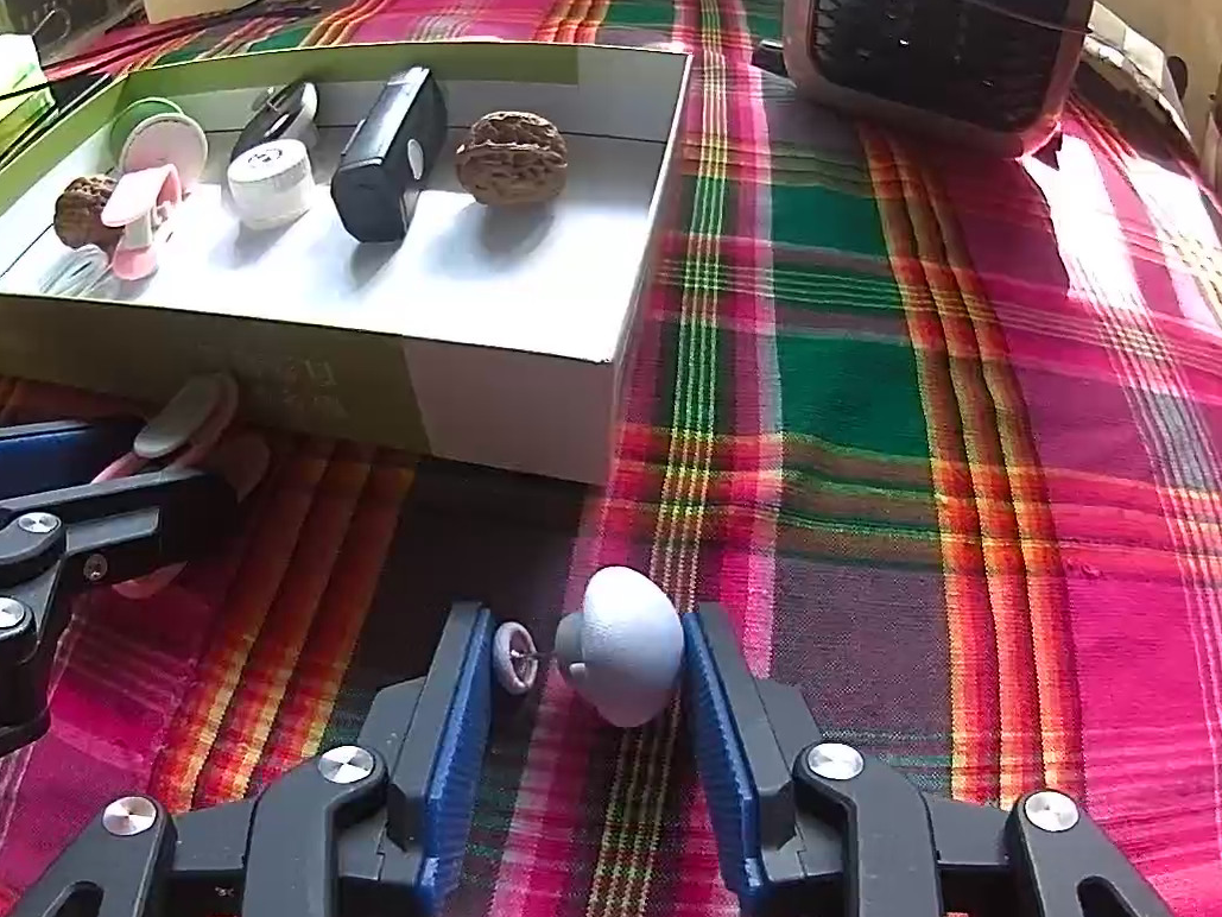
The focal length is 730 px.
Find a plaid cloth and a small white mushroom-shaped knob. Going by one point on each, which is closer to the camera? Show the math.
Plaid cloth: at (1011, 466), depth ≈ 14.8 cm
Small white mushroom-shaped knob: at (621, 649), depth ≈ 10.4 cm
Compare the depths: 10.4 < 14.8
Closer: small white mushroom-shaped knob
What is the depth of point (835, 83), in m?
0.240
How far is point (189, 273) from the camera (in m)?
0.197
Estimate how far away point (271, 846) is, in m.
0.062
